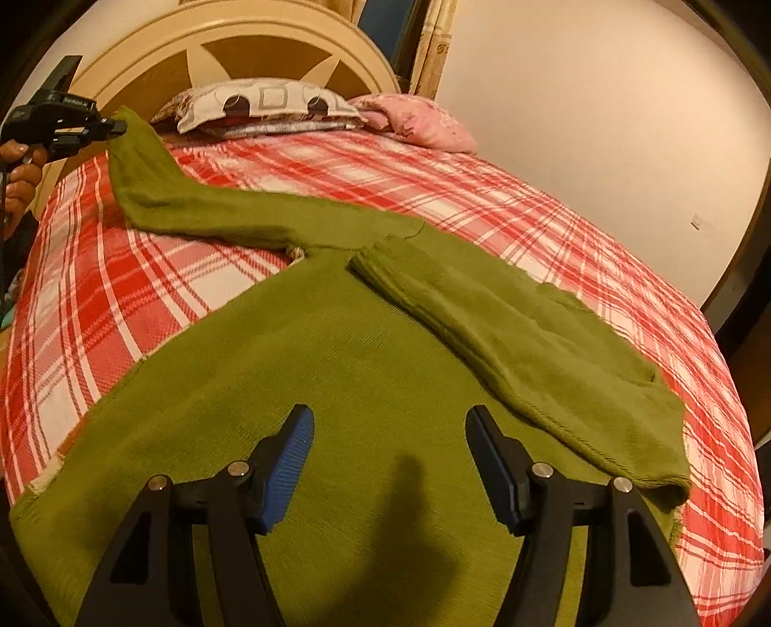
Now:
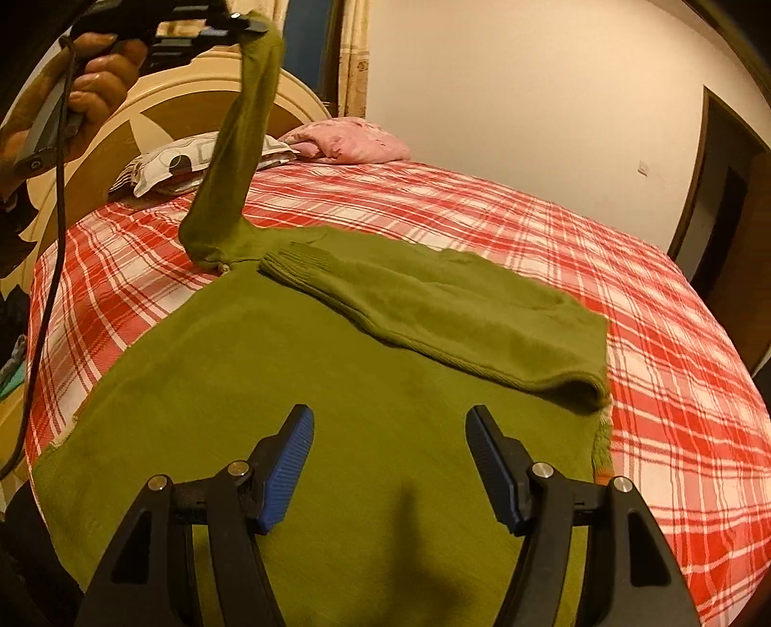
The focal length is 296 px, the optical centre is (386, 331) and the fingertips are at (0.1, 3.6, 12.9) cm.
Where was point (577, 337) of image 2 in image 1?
[668, 425]
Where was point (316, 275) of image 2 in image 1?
[429, 294]
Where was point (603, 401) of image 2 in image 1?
[682, 501]
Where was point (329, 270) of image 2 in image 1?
[442, 290]
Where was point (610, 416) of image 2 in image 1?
[681, 514]
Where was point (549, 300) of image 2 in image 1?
[644, 374]
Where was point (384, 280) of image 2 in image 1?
[504, 319]
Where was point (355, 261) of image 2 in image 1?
[471, 284]
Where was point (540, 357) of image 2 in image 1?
[646, 449]
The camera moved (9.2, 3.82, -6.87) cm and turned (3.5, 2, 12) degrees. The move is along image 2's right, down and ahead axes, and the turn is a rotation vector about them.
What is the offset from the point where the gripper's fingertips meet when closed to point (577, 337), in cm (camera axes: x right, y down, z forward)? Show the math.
In image 1: (668, 425)
Lens distortion: too large to triangulate
Depth: about 25.0 cm
Right of the camera: about 19.0 cm
Down from the camera: about 0.6 cm
Offset = (right, down, depth) - fingertips = (19.0, 0.6, 25.0) - (0.1, 3.6, 12.9) = (18.9, -3.0, 12.1) cm
Would closing now pinch that exact spot? no
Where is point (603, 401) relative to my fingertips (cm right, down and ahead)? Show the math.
In image 1: (682, 501)
Lens distortion: too large to triangulate
Depth: about 18.6 cm
Right of the camera: about 17.5 cm
Down from the camera: about 5.6 cm
Offset = (right, down, depth) - fingertips = (17.5, 5.6, 18.6) - (0.1, 3.6, 12.9) = (17.4, 2.0, 5.7) cm
Would closing now pinch that exact spot? no
